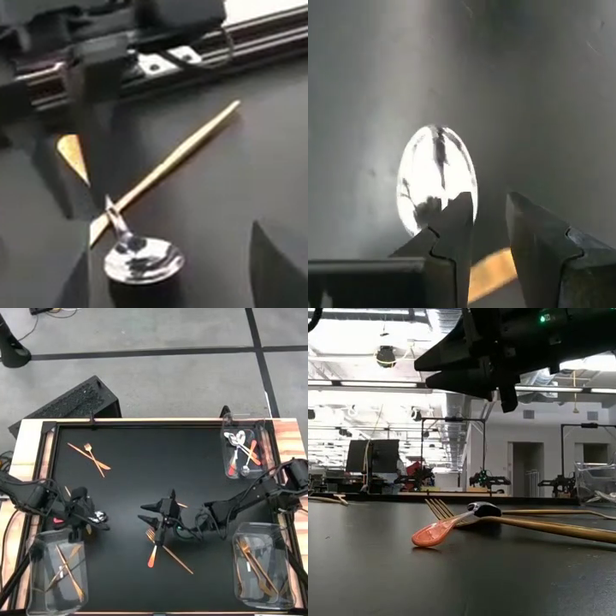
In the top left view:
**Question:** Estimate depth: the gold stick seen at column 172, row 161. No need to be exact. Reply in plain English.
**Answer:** The camera is separated from the gold stick seen at column 172, row 161 by 42 centimetres.

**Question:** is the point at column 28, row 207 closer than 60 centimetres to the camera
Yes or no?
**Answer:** yes

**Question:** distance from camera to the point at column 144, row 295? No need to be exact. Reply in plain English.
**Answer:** Along the camera's viewing axis, the point at column 144, row 295 is 32 centimetres out.

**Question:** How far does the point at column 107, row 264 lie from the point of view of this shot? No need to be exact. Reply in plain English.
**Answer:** Along the camera's viewing axis, the point at column 107, row 264 is 33 centimetres out.

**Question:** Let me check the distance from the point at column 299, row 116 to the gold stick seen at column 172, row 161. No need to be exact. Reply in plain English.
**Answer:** The straight-line distance between the point at column 299, row 116 and the gold stick seen at column 172, row 161 is 11 centimetres.

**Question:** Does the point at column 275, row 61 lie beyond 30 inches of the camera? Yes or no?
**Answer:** no

